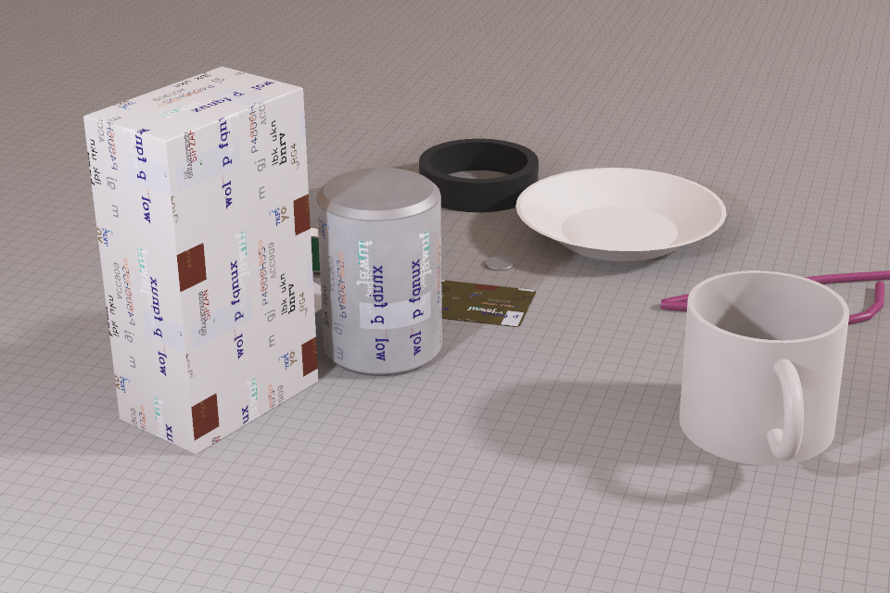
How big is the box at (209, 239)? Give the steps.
Physical size ≈ 20.1 cm
Opposite edges: (190, 78), (232, 432)
Apparent size = sqrt((232 - 190)^2 + (432 - 78)^2) = 356 px
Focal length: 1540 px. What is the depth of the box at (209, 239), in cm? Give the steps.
Depth = focal length * physical size / apparent size = 1540 * 20.1 / 356 = 86.9 cm
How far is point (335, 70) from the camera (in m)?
1.459
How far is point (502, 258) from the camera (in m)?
1.080
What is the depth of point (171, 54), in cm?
150.8
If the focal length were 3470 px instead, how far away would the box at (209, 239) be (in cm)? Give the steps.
Depth = focal length * physical size / apparent size = 3470 * 20.1 / 356 = 195.9 cm
